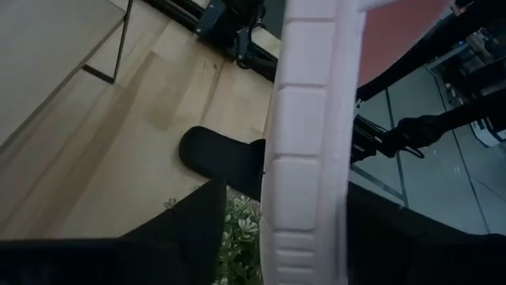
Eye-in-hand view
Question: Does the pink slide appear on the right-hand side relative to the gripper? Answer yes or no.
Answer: Yes

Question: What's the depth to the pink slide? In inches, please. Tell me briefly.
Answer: That's 3 in.

